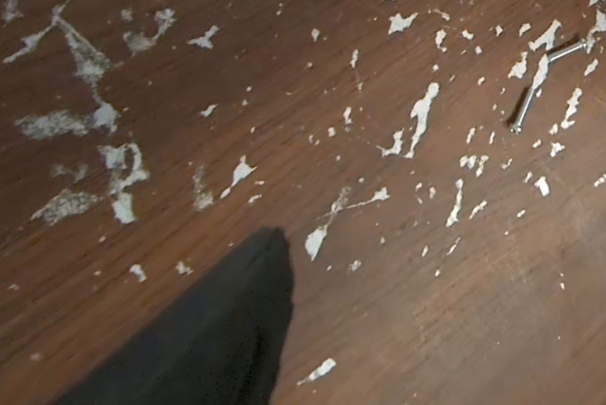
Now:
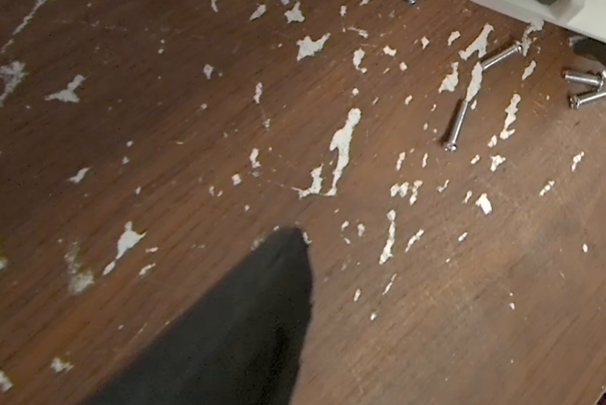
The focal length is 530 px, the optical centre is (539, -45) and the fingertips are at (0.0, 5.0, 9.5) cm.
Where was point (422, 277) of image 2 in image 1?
[483, 245]
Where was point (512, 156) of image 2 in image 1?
[571, 145]
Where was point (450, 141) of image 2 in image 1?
[515, 123]
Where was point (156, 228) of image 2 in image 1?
[264, 164]
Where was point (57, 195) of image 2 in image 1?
[190, 124]
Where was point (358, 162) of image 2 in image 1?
[433, 131]
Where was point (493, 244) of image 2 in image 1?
[548, 224]
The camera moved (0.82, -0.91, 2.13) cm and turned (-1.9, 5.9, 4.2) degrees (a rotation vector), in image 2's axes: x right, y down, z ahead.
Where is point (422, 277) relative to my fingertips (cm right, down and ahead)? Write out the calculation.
Same point in image 1: (483, 245)
Lens distortion: small
With the camera's turn undone = (483, 245) rotated by (1.9, -5.9, -4.2) degrees = (449, 232)
Disparity in y = 232 - 277 = -45 px
Pixels from centre = 232 - (-45) = 277 px
Depth = (focal length × move down - pixels from centre × move ahead) / disparity = (530 × (-0.91) - 277 × 2.13) / (-45) = (-482.3 - 590.01) / (-45) = -1072.31 / (-45) = 23.8 cm
Right of the camera ≈ -5.3 cm
Down from the camera ≈ 13.6 cm
Offset = (right, down, depth) - fingertips = (-5.3, 13.6, 23.8) - (0.0, 5.0, 9.5) = (-5.3, 8.6, 14.3) cm
Between the fingers? no
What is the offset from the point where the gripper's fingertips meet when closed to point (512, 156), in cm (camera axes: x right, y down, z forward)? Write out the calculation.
Same point in image 1: (571, 145)
Lens distortion: small
With the camera's turn undone = (571, 145) rotated by (1.9, -5.9, -4.2) degrees = (529, 124)
Disparity in y = 124 - 156 = -32 px
Pixels from centre = 124 - (-45) = 169 px
Depth = (focal length × move down - pixels from centre × move ahead) / disparity = (530 × (-0.91) - 169 × 2.13) / (-32) = (-482.3 - 359.97) / (-32) = -842.27 / (-32) = 26.3 cm
Right of the camera ≈ -1.3 cm
Down from the camera ≈ 9.3 cm
Offset = (right, down, depth) - fingertips = (-1.3, 9.3, 26.3) - (0.0, 5.0, 9.5) = (-1.3, 4.3, 16.8) cm
Between the fingers? no
